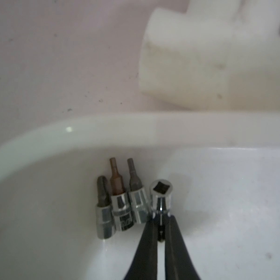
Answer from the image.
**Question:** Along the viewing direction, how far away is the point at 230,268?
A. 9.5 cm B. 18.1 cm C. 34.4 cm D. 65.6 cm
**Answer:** A.

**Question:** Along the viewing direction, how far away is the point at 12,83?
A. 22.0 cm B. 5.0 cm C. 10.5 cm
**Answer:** C.

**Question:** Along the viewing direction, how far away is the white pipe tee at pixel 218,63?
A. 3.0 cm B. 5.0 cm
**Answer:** B.

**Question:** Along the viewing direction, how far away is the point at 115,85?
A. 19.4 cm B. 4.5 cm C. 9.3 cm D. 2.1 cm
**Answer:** C.

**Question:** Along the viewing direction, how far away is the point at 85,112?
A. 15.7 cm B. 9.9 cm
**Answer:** B.

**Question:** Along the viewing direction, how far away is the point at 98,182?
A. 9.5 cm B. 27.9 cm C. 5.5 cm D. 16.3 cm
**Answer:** A.

